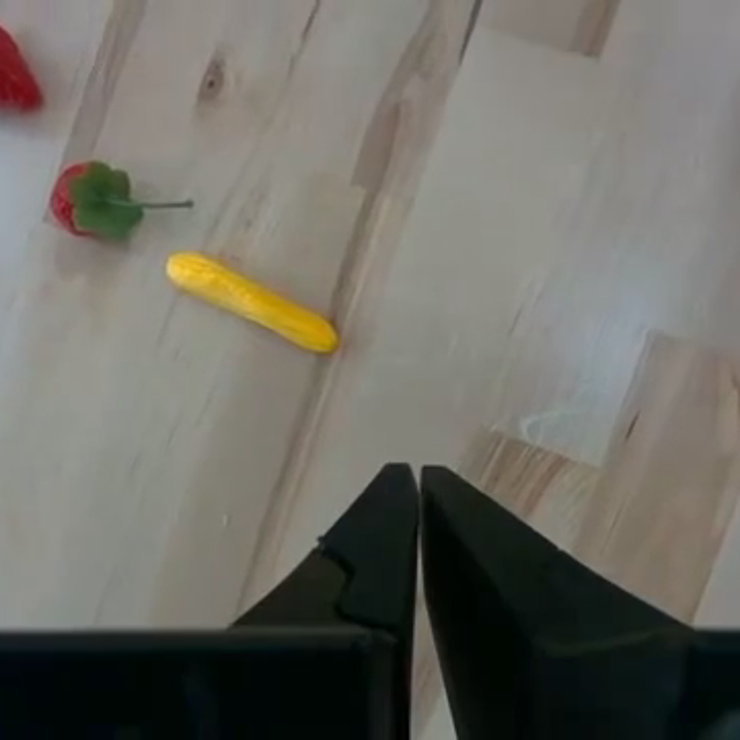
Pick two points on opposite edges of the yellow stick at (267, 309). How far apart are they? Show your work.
Real span ≈ 6.7 cm
Endpoints: (168, 260), (335, 343)
Apparent span = √((335 − 168)² + (343 − 260)²) = 186 px
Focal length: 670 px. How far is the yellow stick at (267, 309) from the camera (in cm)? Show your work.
Distance from the camera = focal length × real span ÷ apparent span = 670 × 6.7 ÷ 186 = 24.1 cm
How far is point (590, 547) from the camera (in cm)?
21.9
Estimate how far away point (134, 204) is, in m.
0.24
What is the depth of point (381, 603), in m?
0.06
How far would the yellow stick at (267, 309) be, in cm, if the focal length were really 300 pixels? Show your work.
Distance from the camera = focal length × real span ÷ apparent span = 300 × 6.7 ÷ 186 = 10.8 cm
